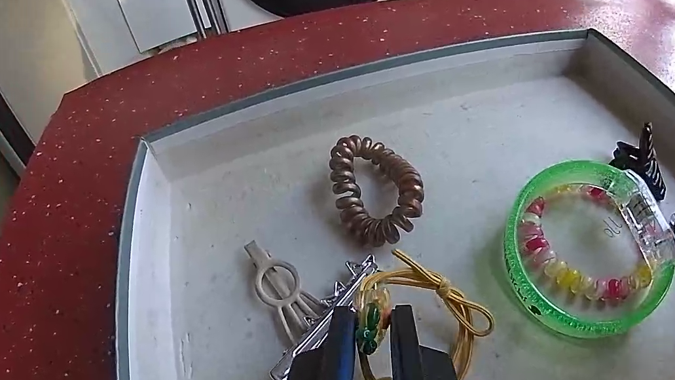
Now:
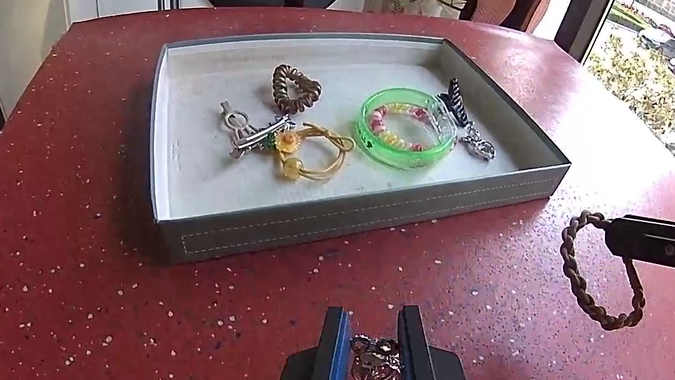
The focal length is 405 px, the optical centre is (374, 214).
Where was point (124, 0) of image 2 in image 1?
[156, 23]
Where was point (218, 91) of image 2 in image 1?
[251, 200]
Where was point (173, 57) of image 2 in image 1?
[164, 151]
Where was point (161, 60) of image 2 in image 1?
[139, 175]
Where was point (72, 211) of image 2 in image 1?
out of view
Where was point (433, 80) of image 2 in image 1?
[587, 103]
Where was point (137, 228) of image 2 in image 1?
out of view
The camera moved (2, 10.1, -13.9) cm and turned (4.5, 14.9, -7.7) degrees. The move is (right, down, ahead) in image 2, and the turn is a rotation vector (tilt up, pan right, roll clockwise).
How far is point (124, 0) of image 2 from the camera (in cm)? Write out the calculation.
Same point in image 1: (156, 23)
Lens distortion: too large to triangulate
Estimated depth: about 90.9 cm
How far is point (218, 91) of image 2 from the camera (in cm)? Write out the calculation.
Same point in image 1: (251, 200)
Lens distortion: too large to triangulate
Estimated depth: about 31.3 cm
